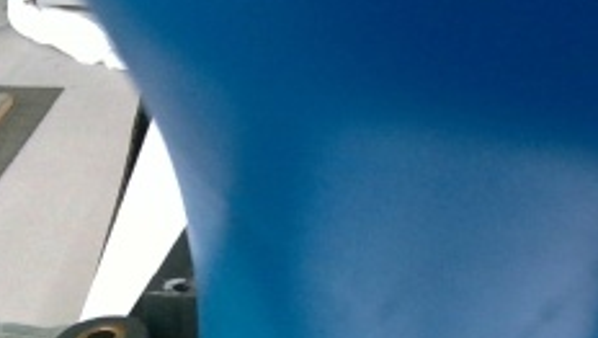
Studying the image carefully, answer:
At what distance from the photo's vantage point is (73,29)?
1790mm

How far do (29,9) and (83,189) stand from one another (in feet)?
2.801

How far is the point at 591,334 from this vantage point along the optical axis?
55 millimetres

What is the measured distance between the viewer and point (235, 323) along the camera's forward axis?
6.5 cm

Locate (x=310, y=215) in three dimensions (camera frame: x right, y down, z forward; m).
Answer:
(0.001, 0.004, 0.052)

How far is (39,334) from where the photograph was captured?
1.163 ft

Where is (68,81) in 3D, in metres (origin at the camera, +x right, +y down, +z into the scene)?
(-0.674, -0.254, 1.692)

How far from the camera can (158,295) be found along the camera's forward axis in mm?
86

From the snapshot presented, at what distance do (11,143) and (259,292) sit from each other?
157.4 cm

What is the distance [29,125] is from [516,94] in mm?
1649

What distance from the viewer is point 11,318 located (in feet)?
3.389

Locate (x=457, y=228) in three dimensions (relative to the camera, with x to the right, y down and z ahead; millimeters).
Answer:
(14, 5, 49)

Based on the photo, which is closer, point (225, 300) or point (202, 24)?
point (202, 24)

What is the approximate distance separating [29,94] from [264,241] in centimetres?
177.3

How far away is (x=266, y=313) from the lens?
61 millimetres

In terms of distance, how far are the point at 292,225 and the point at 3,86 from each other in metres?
1.851

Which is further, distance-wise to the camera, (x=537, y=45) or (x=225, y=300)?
(x=225, y=300)

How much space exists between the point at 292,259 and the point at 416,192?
0.049ft

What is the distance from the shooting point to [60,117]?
1.546 meters

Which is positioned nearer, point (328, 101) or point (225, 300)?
point (328, 101)

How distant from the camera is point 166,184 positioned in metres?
0.287
